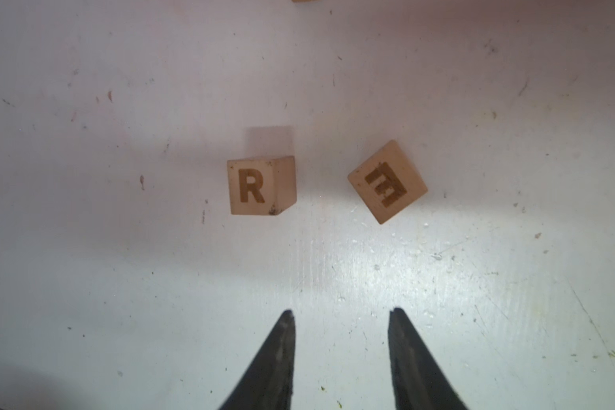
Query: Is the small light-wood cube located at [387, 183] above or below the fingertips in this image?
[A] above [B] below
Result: A
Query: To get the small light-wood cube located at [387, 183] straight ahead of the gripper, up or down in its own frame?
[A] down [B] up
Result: B
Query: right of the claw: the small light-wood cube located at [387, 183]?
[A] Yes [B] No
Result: A
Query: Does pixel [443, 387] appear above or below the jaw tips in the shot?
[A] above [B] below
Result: B
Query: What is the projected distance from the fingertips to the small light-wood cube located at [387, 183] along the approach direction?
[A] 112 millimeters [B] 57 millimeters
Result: B
